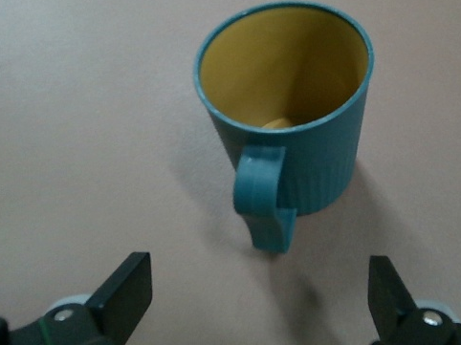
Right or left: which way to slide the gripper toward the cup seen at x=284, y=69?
Right
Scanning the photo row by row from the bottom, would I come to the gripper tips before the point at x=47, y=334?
No
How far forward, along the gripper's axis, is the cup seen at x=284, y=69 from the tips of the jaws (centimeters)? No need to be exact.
~7 cm
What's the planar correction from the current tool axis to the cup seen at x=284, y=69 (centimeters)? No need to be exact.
1 cm to the right; 10 cm up
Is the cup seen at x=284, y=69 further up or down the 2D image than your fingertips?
Up
